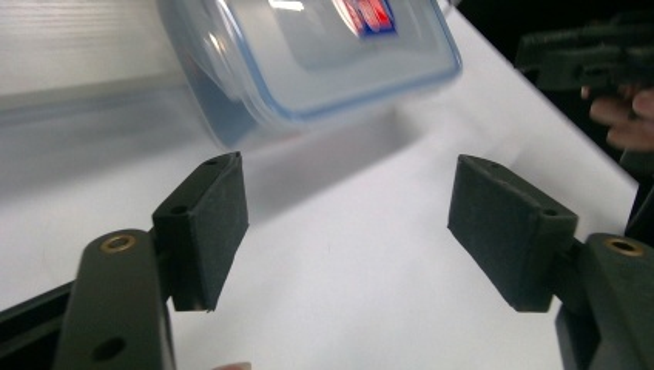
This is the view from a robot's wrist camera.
Query: depth from camera for the spot at <372, 178>
(Unit: millimeters)
Result: Measured from the camera, the spot at <372, 178> is 246 millimeters away.
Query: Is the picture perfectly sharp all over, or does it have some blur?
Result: It has some blur.
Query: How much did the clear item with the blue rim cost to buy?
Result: The photo can't show what it cost.
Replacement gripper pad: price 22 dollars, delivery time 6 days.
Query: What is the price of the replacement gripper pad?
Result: 22 dollars
Query: How far off is the container @ <309, 53> from whoever took this picture in millimeters?
Result: The container @ <309, 53> is at a depth of 161 millimeters.
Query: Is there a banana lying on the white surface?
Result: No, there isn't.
Query: Estimate how far from the lens the spot at <509, 319> is. (Unit: millimeters)
Result: The distance from the camera to the spot at <509, 319> is 233 millimeters.
